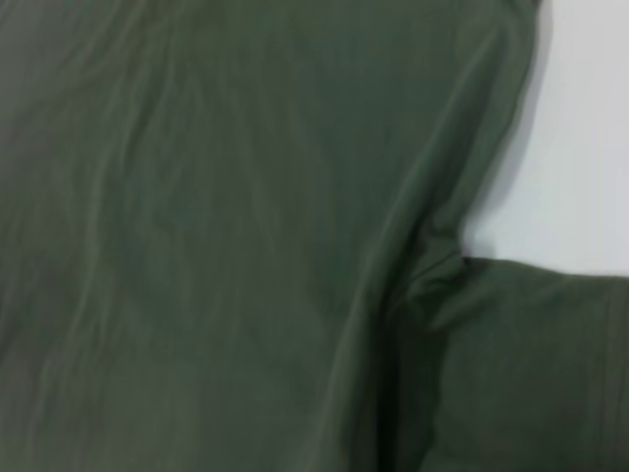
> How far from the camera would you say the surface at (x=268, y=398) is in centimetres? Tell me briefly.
Measured from the camera, the surface at (x=268, y=398) is 28.3 centimetres away.
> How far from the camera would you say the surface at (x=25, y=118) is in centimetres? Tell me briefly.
Measured from the camera, the surface at (x=25, y=118) is 48.5 centimetres away.
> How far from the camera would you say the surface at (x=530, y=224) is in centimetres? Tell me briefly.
Measured from the camera, the surface at (x=530, y=224) is 25.9 centimetres away.
